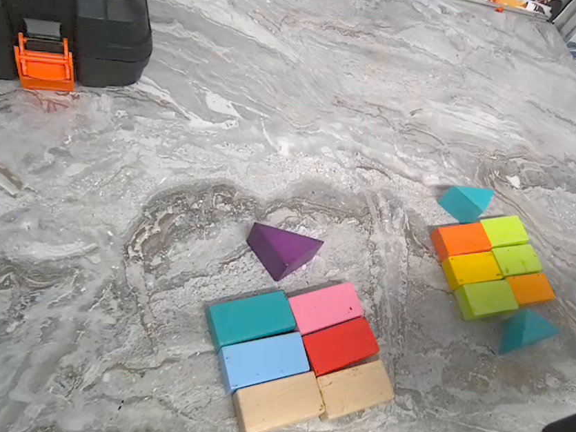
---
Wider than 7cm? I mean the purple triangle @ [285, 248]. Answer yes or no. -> No
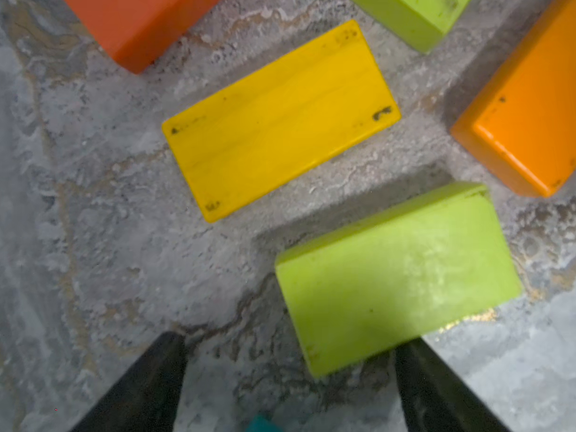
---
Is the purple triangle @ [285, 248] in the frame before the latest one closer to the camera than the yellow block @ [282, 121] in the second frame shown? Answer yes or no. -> No
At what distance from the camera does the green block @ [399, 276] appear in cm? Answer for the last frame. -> 8.2cm
